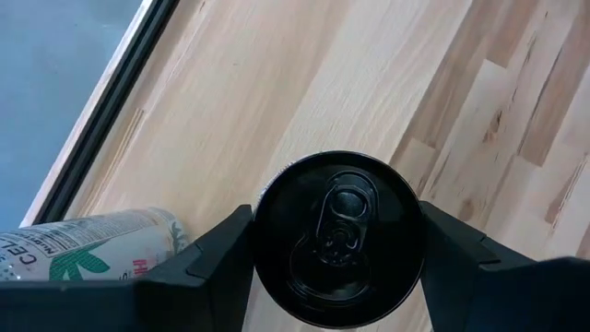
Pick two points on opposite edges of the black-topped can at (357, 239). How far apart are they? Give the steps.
Real span ≈ 5.3 cm
Opposite edges: (251, 239), (424, 239)
Span in the image = 424 − 251 = 173 px
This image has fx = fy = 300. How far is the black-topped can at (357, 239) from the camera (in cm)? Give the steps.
Distance = focal length × real span / span in the image = 300 × 5.3 / 173 = 9.2 cm
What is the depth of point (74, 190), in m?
0.379
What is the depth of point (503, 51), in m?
0.408
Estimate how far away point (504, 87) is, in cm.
40.6
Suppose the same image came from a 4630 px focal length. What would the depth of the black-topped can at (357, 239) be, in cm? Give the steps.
Distance = focal length × real span / span in the image = 4630 × 5.3 / 173 = 141.8 cm
